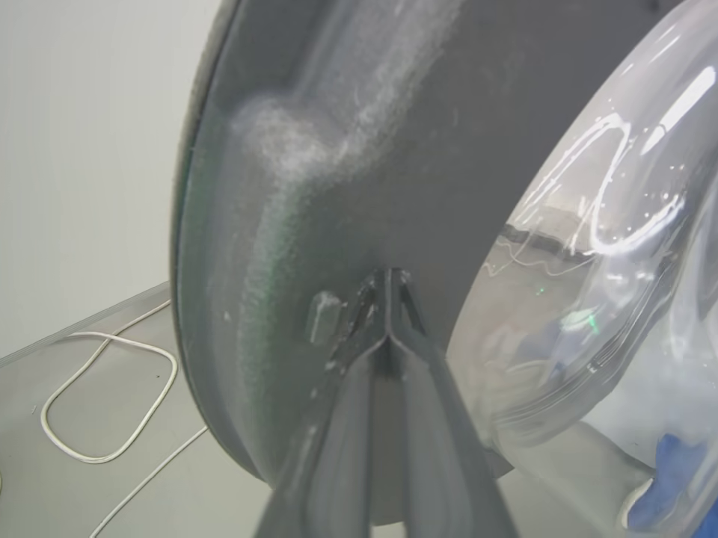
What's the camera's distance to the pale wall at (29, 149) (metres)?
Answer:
0.535 metres
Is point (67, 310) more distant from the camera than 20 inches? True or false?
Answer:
true
